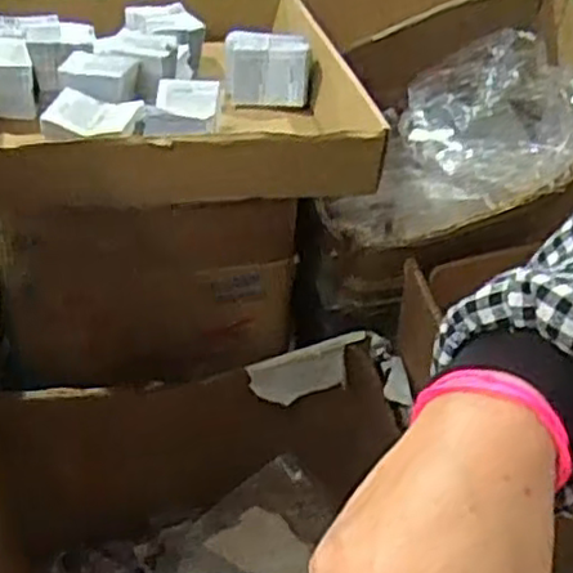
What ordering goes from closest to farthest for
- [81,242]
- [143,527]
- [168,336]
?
[81,242] < [168,336] < [143,527]

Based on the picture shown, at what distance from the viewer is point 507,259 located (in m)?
0.829

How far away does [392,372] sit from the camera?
2.838 feet

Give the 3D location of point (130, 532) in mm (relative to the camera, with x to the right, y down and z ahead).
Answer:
(-189, 300, 962)

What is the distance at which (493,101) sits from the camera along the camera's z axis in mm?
926

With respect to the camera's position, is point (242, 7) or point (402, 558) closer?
point (402, 558)

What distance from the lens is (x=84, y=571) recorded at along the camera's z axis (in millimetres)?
959

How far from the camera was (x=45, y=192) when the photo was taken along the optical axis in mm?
651

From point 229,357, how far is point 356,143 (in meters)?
0.319

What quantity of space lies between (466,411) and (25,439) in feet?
2.123

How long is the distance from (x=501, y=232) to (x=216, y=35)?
1.297 ft

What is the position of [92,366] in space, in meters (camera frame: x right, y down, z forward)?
(-0.221, 0.091, 0.908)

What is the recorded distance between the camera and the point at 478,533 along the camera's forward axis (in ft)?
0.795

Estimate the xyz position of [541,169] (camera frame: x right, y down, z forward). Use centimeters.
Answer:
(25.1, -11.4, 87.1)

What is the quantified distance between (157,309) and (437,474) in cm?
62.2

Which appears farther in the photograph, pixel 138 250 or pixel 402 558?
pixel 138 250

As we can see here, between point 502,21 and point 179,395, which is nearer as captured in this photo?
point 179,395

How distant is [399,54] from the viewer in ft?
3.101

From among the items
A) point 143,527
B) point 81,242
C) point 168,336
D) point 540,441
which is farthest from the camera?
point 143,527

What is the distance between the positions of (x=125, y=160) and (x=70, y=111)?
0.240 feet

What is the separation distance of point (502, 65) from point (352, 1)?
212 millimetres

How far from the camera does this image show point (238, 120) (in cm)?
83.4

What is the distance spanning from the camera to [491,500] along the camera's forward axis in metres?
0.250
